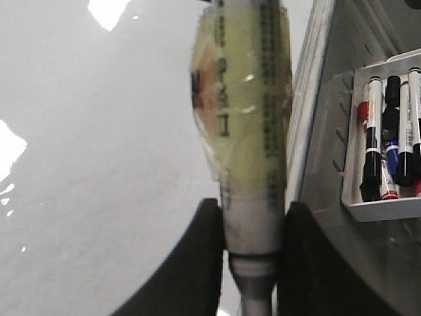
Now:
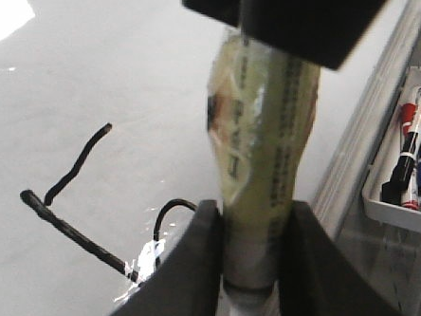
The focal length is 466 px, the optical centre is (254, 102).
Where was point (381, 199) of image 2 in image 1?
[363, 200]
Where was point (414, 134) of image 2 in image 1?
[372, 128]
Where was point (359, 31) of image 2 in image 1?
moved
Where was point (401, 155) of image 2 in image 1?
[366, 152]
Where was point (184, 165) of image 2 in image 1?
[126, 240]
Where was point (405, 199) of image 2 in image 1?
[383, 192]
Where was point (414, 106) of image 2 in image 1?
[367, 103]
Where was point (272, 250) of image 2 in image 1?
moved
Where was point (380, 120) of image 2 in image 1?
[308, 132]
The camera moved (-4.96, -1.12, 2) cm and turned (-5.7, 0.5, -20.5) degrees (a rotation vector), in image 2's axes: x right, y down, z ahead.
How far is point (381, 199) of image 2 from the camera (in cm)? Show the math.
Same point in image 1: (363, 200)
Lens distortion: small
Corrected for the turn = (363, 200) rotated by (5.7, -0.5, 20.5) degrees = (325, 184)
Disparity in x = 325 - 381 = -56 px
Pixels from centre = 325 - 254 = 71 px
Depth = (focal length * move right - pixels from centre * move ahead) / disparity = (466 * (-4.96) - 71 * 2) / (-56) = (-2311.36 - 142) / (-56) = -2453.36 / (-56) = 43.8 cm
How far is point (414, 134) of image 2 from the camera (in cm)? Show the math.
Same point in image 1: (372, 128)
Lens distortion: small
Corrected for the turn = (372, 128) rotated by (5.7, -0.5, 20.5) degrees = (359, 121)
Disparity in x = 359 - 414 = -55 px
Pixels from centre = 359 - 254 = 105 px
Depth = (focal length * move right - pixels from centre * move ahead) / disparity = (466 * (-4.96) - 105 * 2) / (-55) = (-2311.36 - 210) / (-55) = -2521.36 / (-55) = 45.8 cm
